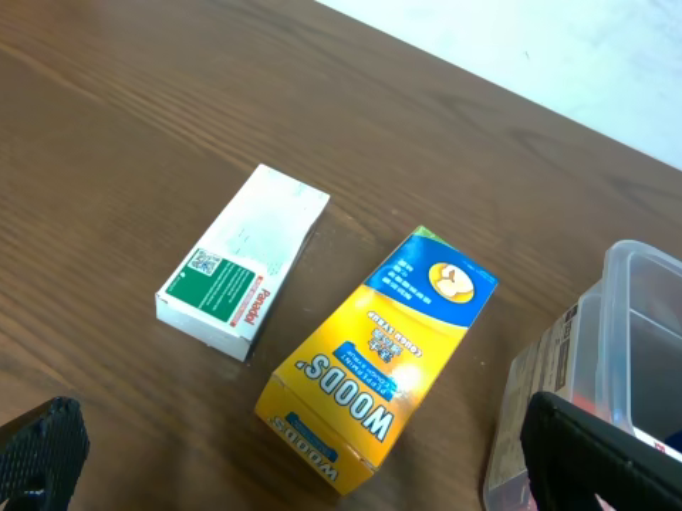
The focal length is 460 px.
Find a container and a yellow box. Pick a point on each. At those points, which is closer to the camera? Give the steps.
Container: pixel (620, 347), depth ≈ 17.3 cm
Yellow box: pixel (348, 388), depth ≈ 19.8 cm
Comparison: 17.3 < 19.8
Closer: container
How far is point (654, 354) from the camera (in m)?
0.239
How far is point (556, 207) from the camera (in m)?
0.406
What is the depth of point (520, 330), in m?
0.303
